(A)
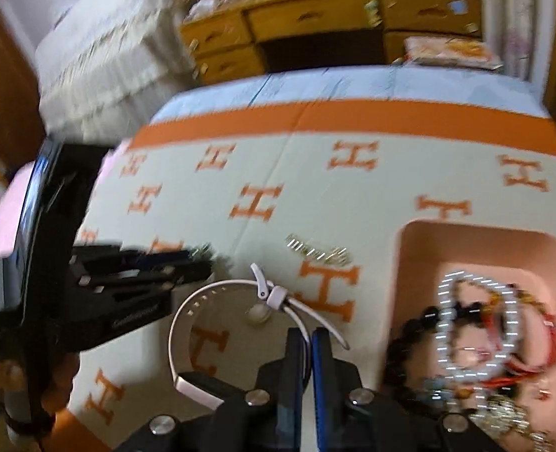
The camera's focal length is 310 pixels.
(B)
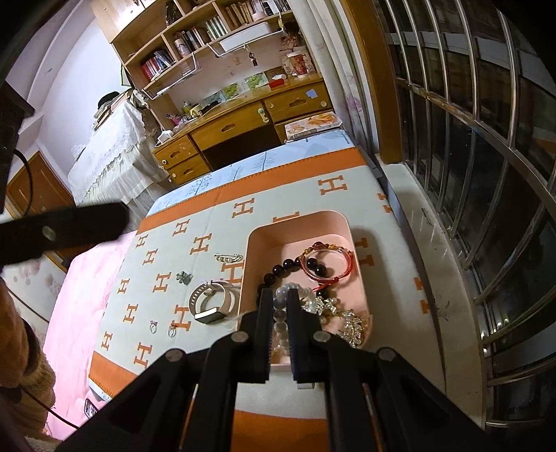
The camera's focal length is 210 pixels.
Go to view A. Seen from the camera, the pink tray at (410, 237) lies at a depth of 7.2 in.
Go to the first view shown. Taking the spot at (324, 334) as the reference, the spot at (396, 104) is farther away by 8.8 in.
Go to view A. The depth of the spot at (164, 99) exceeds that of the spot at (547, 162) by 43.1 in.
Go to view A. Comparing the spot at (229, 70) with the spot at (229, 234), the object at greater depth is the spot at (229, 70).
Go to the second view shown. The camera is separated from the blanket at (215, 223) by 16.4 in.
